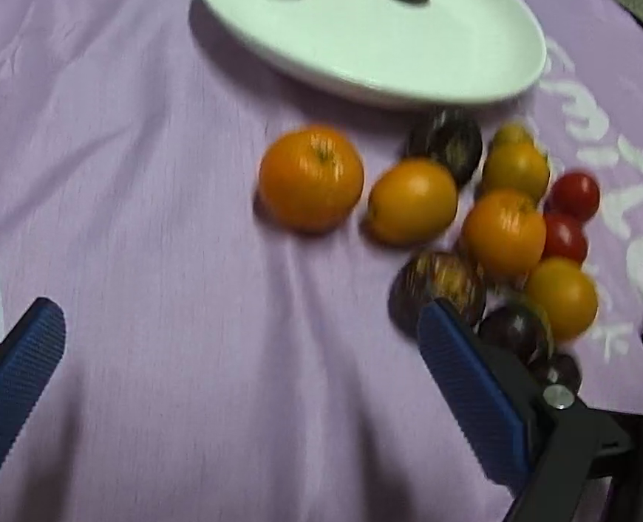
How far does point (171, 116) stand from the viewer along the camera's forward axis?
0.216m

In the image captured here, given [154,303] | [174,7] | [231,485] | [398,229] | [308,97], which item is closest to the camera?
[231,485]

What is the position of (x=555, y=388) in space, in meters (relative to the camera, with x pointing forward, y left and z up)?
(0.081, -0.048, -0.028)

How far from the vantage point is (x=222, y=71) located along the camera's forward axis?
0.242 metres

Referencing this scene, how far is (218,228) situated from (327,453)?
102 millimetres

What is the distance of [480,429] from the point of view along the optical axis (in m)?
0.087

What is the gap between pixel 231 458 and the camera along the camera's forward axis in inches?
5.69

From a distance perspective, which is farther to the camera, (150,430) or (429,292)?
(429,292)

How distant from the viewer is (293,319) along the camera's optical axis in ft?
0.575

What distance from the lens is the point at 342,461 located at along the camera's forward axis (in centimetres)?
15.1

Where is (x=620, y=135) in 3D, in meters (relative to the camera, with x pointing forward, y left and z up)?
(0.281, -0.231, 0.079)

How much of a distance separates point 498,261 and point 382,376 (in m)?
0.068

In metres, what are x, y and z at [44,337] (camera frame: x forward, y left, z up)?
(0.094, 0.065, -0.021)

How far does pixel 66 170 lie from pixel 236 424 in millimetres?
138

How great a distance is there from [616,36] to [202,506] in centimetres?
52.7

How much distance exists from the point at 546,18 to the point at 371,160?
0.290 metres

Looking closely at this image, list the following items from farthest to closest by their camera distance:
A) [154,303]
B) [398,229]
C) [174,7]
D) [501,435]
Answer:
[174,7] > [398,229] > [154,303] > [501,435]

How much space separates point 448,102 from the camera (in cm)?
21.3

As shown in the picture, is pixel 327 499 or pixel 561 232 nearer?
pixel 327 499

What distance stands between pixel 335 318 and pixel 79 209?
11.9 centimetres

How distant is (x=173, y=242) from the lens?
18.2cm

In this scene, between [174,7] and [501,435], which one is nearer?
[501,435]

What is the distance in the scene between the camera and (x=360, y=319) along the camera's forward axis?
7.13 inches
